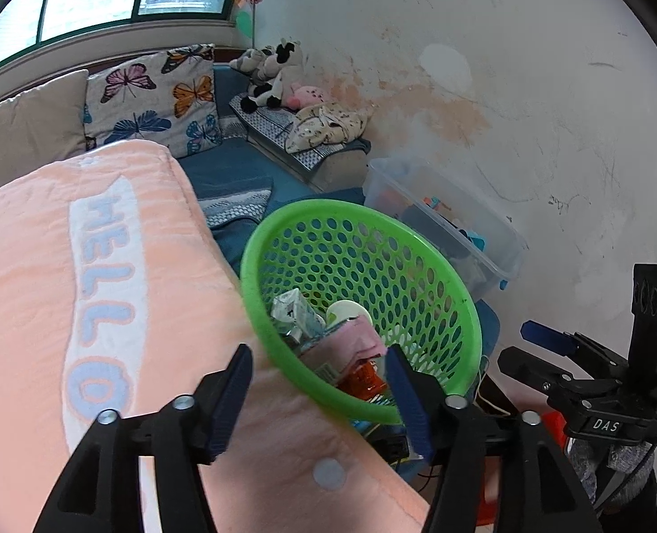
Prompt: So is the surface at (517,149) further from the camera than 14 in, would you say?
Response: yes

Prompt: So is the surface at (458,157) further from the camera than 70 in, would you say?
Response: no

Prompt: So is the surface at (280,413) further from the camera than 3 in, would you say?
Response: yes

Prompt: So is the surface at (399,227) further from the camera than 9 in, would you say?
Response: yes

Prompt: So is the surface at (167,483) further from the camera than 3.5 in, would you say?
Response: no

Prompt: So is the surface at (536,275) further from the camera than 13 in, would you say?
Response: yes

